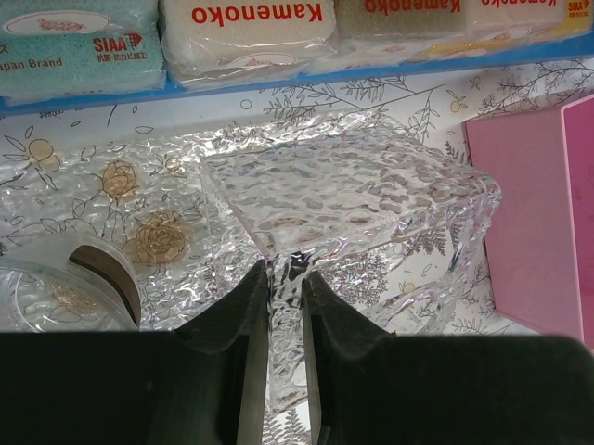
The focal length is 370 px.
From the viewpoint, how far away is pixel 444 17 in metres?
0.17

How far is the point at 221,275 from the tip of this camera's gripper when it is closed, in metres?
0.08

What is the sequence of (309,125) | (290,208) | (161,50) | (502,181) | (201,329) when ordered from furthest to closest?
(502,181)
(309,125)
(161,50)
(290,208)
(201,329)

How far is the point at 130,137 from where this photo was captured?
194 mm

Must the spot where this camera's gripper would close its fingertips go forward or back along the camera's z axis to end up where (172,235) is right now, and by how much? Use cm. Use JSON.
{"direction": "forward", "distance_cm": 5.9}

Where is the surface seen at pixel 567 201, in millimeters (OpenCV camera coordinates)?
(167, -15, 216)

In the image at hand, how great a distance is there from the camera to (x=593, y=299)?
0.936 ft

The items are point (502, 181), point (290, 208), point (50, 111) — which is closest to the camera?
point (290, 208)

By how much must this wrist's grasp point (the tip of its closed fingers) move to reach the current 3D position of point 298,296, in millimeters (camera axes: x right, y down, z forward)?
(4, 6, -27)

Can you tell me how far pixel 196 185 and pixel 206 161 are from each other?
0.063ft

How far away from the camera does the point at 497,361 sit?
0.03 meters

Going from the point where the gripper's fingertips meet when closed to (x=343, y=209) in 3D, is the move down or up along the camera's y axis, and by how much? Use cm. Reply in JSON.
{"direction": "up", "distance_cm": 2.4}

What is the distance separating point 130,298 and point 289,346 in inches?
2.62

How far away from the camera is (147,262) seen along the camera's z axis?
0.21 meters

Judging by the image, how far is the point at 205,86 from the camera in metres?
0.18

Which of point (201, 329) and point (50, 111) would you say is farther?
point (50, 111)

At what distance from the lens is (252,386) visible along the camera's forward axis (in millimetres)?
75

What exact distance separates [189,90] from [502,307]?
11.35 inches

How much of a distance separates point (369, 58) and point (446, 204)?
0.339 feet

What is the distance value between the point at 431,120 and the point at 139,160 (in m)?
0.20

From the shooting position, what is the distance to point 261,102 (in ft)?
0.71

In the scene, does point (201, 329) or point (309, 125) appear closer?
point (201, 329)

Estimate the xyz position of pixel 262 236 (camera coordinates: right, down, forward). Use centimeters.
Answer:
(-0.9, 0.4, 11.7)

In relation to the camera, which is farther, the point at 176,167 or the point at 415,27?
the point at 176,167

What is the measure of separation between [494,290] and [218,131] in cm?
25.5

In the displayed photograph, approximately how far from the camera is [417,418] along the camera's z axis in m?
0.03

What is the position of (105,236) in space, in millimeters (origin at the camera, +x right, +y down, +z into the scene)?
(-100, 6, 197)
